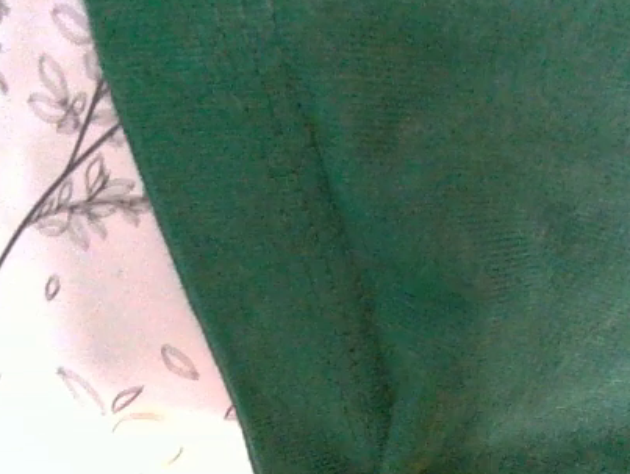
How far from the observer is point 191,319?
93mm

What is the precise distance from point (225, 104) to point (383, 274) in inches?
1.19

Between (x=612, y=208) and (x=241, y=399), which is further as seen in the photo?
(x=241, y=399)

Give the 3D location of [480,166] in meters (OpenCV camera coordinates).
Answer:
(0.021, -0.009, 0.075)

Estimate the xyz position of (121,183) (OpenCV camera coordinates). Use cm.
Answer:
(-2.6, -0.7, 8.8)

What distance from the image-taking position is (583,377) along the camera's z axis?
0.265 feet

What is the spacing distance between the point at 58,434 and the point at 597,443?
0.089 meters

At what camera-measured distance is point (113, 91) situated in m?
0.083

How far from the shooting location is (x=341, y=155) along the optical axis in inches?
3.11

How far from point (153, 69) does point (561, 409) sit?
7.2cm

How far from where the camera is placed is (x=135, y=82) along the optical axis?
82 millimetres

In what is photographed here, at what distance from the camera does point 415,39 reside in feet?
0.236

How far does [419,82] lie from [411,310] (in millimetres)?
30

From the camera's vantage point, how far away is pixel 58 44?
83 mm

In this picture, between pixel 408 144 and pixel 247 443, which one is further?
pixel 247 443

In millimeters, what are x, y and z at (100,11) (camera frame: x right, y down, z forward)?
(-26, -27, 80)

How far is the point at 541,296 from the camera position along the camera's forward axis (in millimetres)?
78

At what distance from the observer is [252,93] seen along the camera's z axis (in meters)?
0.079

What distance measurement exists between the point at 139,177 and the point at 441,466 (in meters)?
0.061

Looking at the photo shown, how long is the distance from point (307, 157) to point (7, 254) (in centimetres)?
5.0
